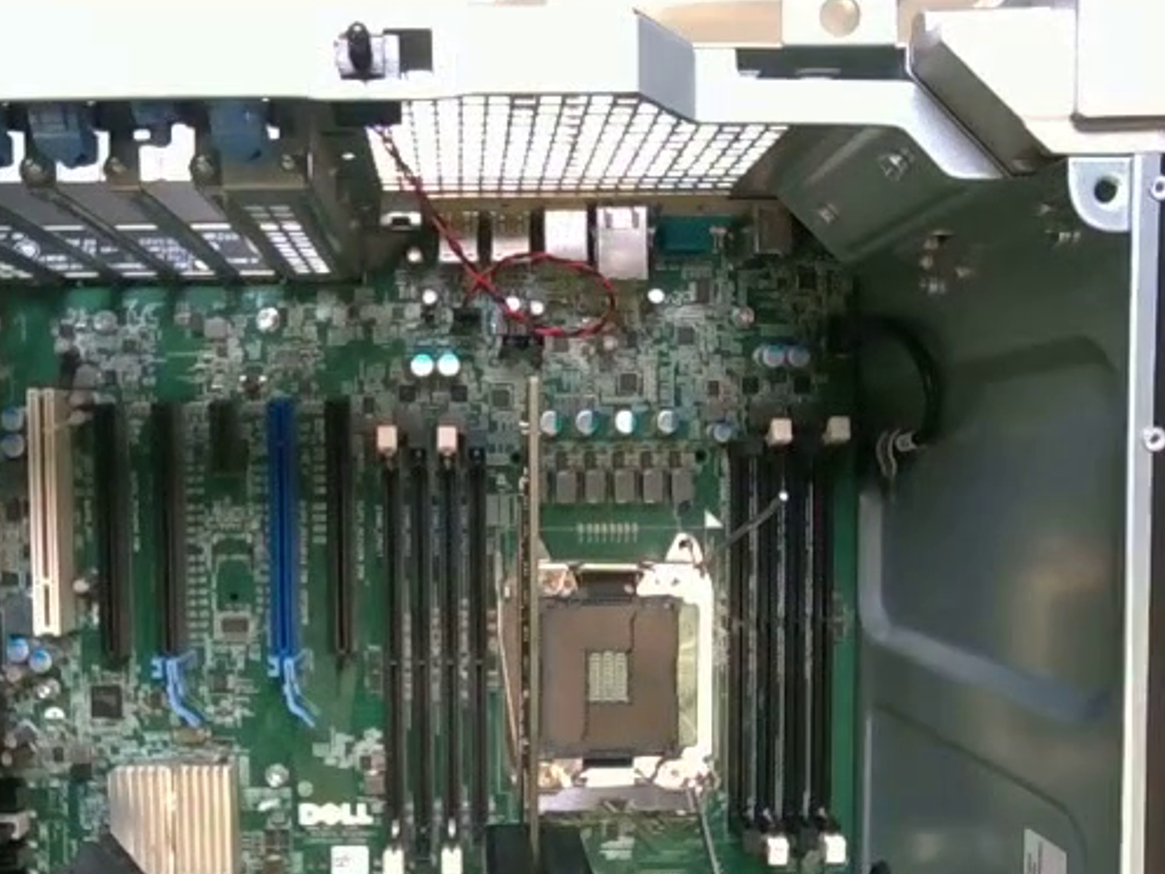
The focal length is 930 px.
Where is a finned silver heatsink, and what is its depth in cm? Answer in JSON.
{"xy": [172, 811], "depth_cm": 33.6}
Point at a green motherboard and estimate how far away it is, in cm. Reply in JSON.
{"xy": [266, 501], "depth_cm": 33.8}
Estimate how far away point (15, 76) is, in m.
0.18
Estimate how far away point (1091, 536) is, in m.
0.21
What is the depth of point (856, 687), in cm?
33.9
